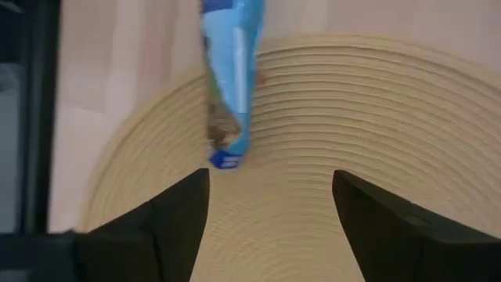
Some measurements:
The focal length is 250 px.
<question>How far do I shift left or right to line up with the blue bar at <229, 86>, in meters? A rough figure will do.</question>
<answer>Maybe 0.02 meters left.</answer>
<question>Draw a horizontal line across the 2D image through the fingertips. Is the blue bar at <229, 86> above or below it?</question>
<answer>In the 2D image, the blue bar at <229, 86> is above the fingertips.</answer>
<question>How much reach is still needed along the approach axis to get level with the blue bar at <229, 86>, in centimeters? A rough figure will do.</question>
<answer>Roughly 4 centimeters.</answer>
